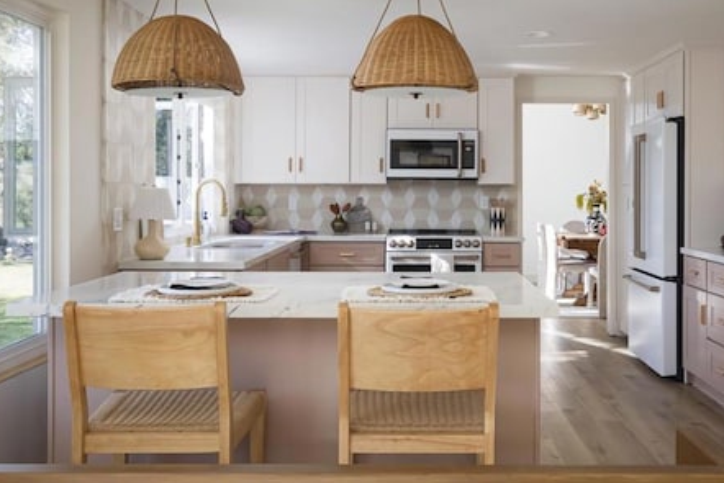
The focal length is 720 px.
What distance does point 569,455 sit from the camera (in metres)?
3.40

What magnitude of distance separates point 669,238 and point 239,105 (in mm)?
3560

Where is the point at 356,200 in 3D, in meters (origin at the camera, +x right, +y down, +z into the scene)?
(-0.04, -0.36, 6.36)

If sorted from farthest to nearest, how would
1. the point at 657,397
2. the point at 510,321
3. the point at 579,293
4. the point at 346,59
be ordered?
the point at 579,293 > the point at 346,59 > the point at 657,397 > the point at 510,321

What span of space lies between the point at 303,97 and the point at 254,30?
1627 mm

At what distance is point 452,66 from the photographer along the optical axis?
91.0 inches

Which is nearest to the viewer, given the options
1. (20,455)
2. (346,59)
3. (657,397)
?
(20,455)

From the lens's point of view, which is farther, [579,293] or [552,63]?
[579,293]

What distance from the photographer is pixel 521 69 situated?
5649mm

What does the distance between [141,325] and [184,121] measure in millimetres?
3671

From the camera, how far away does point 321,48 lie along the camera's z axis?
4.93m

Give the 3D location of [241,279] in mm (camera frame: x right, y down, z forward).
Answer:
(-475, 148, 2954)

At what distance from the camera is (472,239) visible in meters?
5.60

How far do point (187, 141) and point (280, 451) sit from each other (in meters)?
3.39

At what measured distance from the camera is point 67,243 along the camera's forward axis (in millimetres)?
3210

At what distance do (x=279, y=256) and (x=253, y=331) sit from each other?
2484 mm

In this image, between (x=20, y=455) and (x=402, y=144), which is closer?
(x=20, y=455)

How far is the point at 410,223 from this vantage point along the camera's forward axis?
6312mm

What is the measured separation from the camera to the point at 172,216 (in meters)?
3.87

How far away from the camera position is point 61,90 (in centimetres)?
317

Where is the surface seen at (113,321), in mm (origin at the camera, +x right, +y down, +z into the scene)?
(-619, 199, 1894)

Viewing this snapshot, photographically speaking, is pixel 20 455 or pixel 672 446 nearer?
pixel 20 455

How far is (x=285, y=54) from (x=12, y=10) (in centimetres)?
251
